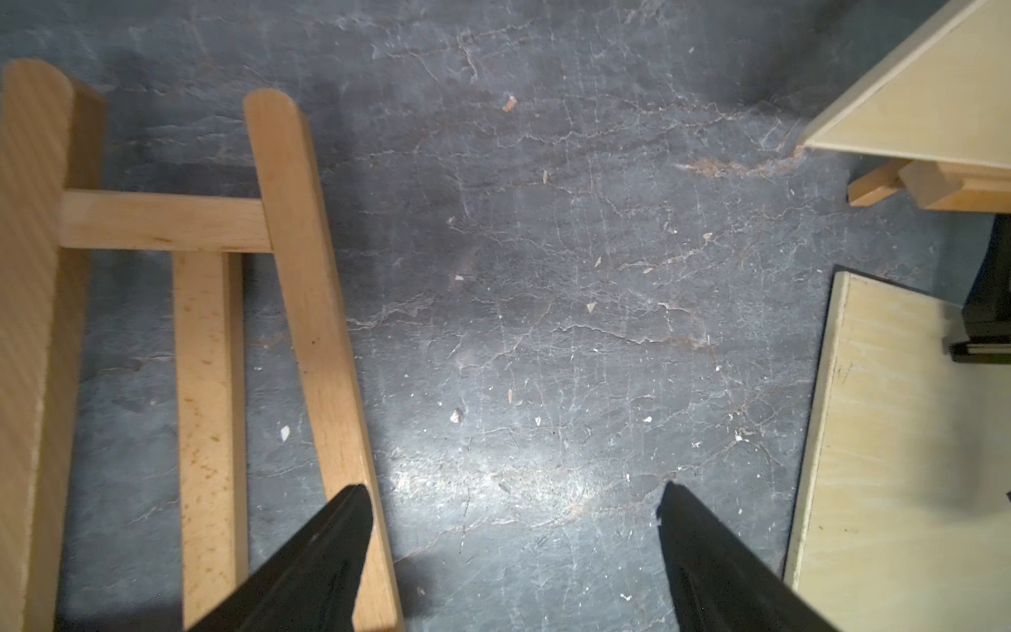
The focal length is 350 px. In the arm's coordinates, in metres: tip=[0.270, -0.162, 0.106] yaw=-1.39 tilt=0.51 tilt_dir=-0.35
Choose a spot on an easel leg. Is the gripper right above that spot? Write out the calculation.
Easel leg: pixel (275, 119)
Spot straight below the gripper: (461, 405)
Error right in the picture ≈ -0.073 m
Error up in the picture ≈ 0.113 m
Picture right, in the arm's axes = (cos(yaw), sin(yaw)) = (cos(-1.39), sin(-1.39)) = (0.180, -0.984)
Picture up, in the arm's axes = (-sin(yaw), cos(yaw)) = (0.984, 0.180)
Move = error right × picture right + error up × picture up = -0.073 × (0.180, -0.984) + 0.113 × (0.984, 0.180) = (0.098, 0.092) m
Target = tip + move = (0.270, -0.162) + (0.098, 0.092) = (0.368, -0.070) m
Length of the move = √(0.098² + 0.092²) = 0.134 m
Lined up (within 0.02 m)? 0.134 ≥ 0.02, so no
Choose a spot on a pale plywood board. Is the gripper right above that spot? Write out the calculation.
Pale plywood board: pixel (900, 543)
Spot straight below the gripper: (461, 405)
Error right in the picture ≈ 0.326 m
Error up in the picture ≈ -0.121 m
Picture right, in the arm's axes = (cos(yaw), sin(yaw)) = (cos(-1.39), sin(-1.39)) = (0.180, -0.984)
Picture up, in the arm's axes = (-sin(yaw), cos(yaw)) = (0.984, 0.180)
Move = error right × picture right + error up × picture up = 0.326 × (0.180, -0.984) + (-0.121) × (0.984, 0.180) = (-0.060, -0.343) m
Target = tip + move = (0.270, -0.162) + (-0.060, -0.343) = (0.210, -0.505) m
Length of the move = √((-0.060)² + (-0.343)²) = 0.348 m
Lined up (within 0.02 m)? 0.348 ≥ 0.02, so no
